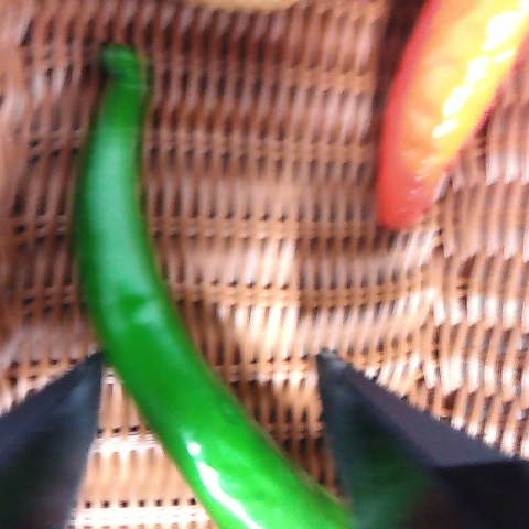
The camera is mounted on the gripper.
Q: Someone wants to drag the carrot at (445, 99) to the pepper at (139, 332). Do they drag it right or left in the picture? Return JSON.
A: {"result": "left"}
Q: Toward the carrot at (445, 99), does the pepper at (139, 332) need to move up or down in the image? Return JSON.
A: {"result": "up"}
